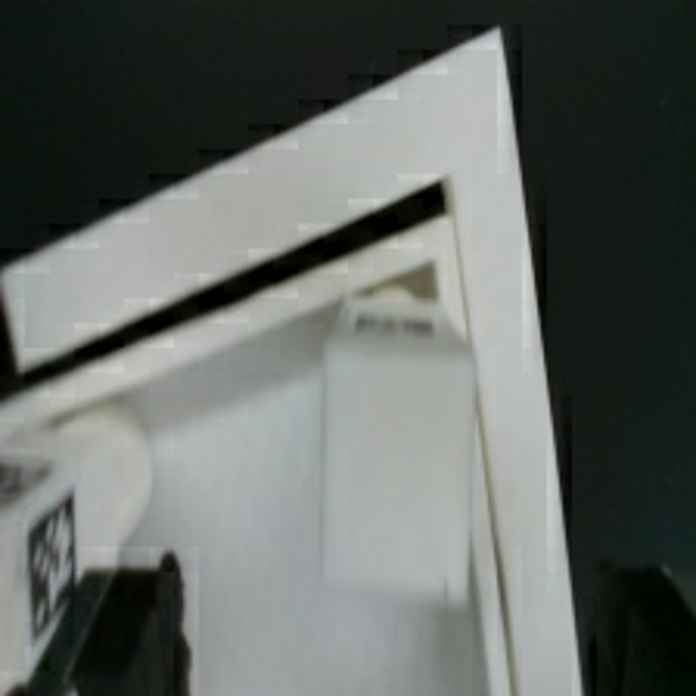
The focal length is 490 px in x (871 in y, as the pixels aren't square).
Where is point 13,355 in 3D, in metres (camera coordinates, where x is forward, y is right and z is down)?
(0.198, -0.137, 0.003)

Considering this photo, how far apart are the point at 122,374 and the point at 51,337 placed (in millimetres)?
25

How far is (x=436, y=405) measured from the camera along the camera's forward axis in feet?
0.322

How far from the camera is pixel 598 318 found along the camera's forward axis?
0.596 ft

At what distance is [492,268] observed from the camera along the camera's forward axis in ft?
0.516

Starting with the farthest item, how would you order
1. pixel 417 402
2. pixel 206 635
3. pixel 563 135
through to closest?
pixel 206 635
pixel 563 135
pixel 417 402

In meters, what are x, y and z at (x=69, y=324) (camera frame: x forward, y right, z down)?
(0.170, -0.098, -0.003)

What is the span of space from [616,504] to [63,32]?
0.233 meters

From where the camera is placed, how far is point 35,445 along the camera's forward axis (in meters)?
0.161

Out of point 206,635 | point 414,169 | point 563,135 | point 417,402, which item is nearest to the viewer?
point 417,402

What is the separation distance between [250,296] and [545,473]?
107mm

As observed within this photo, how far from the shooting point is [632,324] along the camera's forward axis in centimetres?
18.1

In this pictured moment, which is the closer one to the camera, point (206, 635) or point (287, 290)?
point (287, 290)

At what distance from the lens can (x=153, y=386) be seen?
0.638 ft

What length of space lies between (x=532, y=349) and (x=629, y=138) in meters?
0.061

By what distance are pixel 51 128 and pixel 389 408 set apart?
0.533 ft

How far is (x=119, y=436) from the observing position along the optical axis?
178 millimetres

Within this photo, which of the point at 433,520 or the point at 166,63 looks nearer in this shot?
the point at 433,520

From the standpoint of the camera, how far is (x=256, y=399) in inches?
7.60

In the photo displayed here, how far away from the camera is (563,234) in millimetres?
180

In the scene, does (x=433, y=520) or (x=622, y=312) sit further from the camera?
(x=622, y=312)

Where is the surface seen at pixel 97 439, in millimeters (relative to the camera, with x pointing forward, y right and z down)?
(169, -87, 19)

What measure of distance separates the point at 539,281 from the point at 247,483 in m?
0.121
